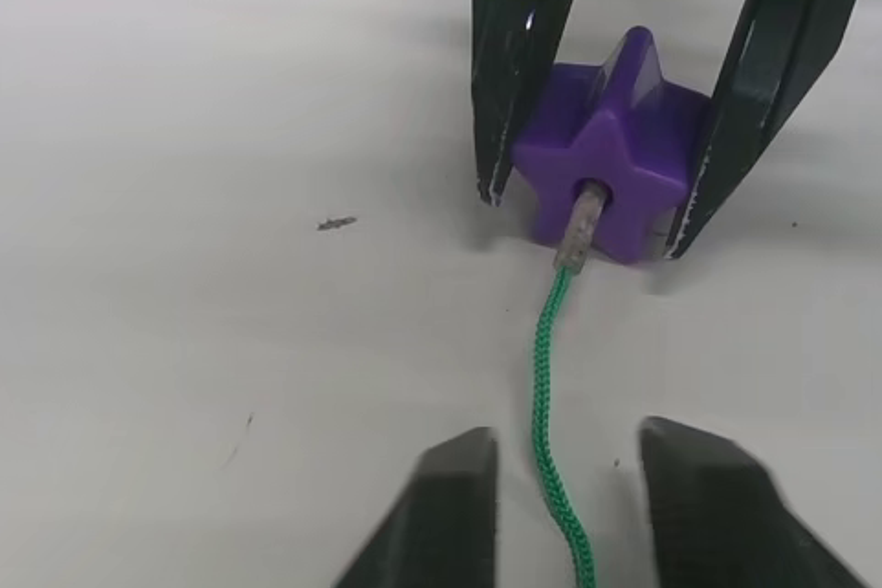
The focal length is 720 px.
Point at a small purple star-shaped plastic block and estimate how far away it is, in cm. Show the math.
Location: (609, 125)
Opposite edges: (529, 120), (688, 159)
Size in pixels = sqrt((688 - 529)^2 + (159 - 120)^2) = 164 px
True size ≈ 2.8 cm
Distance from the camera = focal length * true size / size in pixels = 720 * 2.8 / 164 = 12.3 cm
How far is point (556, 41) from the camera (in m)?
0.12
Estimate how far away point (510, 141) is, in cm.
12.2
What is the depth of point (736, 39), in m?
0.11
